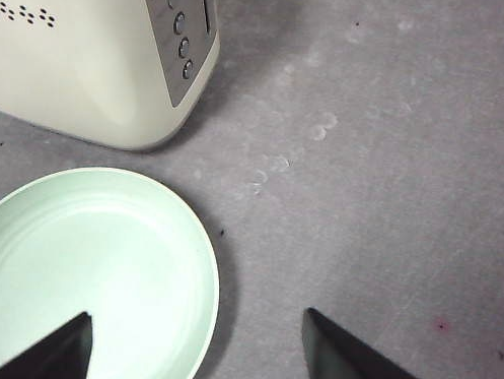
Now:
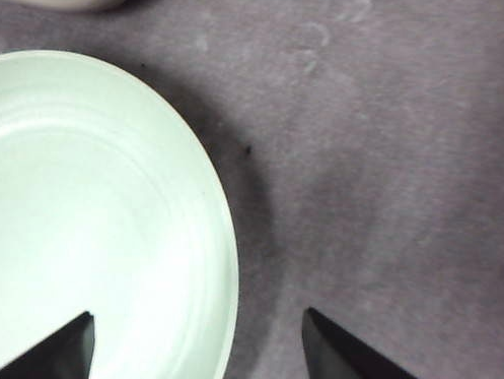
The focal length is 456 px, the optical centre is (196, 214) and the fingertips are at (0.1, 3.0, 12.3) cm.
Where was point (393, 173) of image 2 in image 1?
[300, 248]
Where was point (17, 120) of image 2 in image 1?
[80, 207]
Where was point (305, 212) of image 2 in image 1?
[254, 267]
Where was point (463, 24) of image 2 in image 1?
[334, 177]
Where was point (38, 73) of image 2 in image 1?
[100, 180]
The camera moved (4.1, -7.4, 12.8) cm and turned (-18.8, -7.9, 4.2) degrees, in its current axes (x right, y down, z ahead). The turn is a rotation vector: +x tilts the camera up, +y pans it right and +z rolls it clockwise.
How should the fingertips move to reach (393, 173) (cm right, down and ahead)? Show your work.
Match in image 1: (300, 248)
Lens distortion: small
Corrected for the turn = (300, 248) rotated by (18.8, 7.9, -4.2) degrees = (371, 83)
Parallax in y = 83 - 173 = -90 px
Pixels from centre = 83 - 214 = -131 px
Depth = (focal length * move down - pixels from centre * move ahead) / parallax = (456 * (-7.4) - (-131) * 12.8) / (-90) = (-3374.4 - (-1676.8)) / (-90) = -1697.6 / (-90) = 18.9 cm
Right of the camera = (x - centre x) * depth / focal length = (393 - 196) * 18.9 / 456 = 8.2 cm
Down from the camera = (y - centre y) * depth / focal length = (173 - 214) * 18.9 / 456 = -1.7 cm
Offset = (right, down, depth) - fingertips = (8.2, -1.7, 18.9) - (0.1, 3.0, 12.3) = (8.1, -4.7, 6.6) cm
Would closing now pinch that exact spot? no
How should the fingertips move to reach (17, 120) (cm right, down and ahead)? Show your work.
Match in image 1: (80, 207)
Lens distortion: small
Corrected for the turn = (80, 207) rotated by (18.8, 7.9, -4.2) degrees = (135, 60)
Parallax in x = 135 - 17 = 118 px
Pixels from centre = 135 - 196 = -61 px
Depth = (focal length * move right - pixels from centre * move ahead) / parallax = (456 * 4.1 - (-61) * 12.8) / 118 = (1869.6 - (-780.8)) / 118 = 2650.4 / 118 = 22.5 cm
Right of the camera = (x - centre x) * depth / focal length = (17 - 196) * 22.5 / 456 = -8.8 cm
Down from the camera = (y - centre y) * depth / focal length = (120 - 214) * 22.5 / 456 = -4.6 cm
Offset = (right, down, depth) - fingertips = (-8.8, -4.6, 22.5) - (0.1, 3.0, 12.3) = (-8.9, -7.6, 10.2) cm
Would closing now pinch that exact spot? no
